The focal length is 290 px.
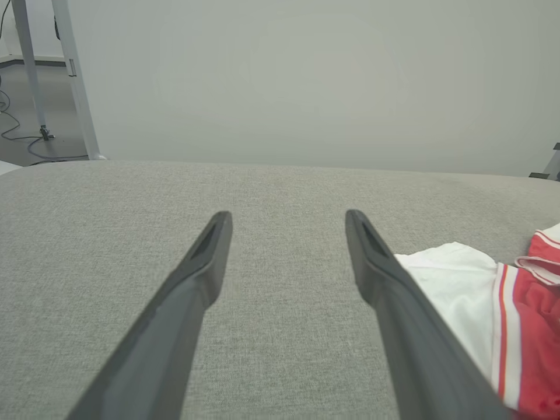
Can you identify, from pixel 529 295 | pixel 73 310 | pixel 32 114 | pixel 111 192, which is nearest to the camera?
pixel 73 310

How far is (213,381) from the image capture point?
0.174 metres

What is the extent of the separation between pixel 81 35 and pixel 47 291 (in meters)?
0.503

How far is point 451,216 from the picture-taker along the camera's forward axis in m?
0.355

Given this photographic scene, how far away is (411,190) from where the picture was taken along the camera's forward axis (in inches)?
16.06

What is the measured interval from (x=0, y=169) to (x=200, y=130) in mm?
514

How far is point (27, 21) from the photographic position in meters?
0.935

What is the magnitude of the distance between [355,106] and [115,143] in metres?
0.524

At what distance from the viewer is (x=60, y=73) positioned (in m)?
1.977

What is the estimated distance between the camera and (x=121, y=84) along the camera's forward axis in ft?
1.764

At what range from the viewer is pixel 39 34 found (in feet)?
6.271

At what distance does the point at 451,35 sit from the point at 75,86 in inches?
28.84

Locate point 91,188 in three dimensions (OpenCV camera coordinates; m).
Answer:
(-0.218, -0.025, 0.322)

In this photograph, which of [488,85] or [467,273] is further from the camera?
[488,85]

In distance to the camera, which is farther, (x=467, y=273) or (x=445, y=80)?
(x=445, y=80)

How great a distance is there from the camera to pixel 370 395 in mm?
179

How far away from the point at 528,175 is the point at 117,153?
1.010 m

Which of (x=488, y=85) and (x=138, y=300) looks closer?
(x=138, y=300)

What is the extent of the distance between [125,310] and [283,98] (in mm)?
492

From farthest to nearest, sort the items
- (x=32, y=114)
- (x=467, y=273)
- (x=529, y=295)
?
(x=32, y=114) → (x=467, y=273) → (x=529, y=295)

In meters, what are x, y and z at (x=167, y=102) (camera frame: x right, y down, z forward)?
(-0.229, -0.217, 0.565)

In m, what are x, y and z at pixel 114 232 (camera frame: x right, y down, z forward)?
(-0.156, 0.021, 0.265)

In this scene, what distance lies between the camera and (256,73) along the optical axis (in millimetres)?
542
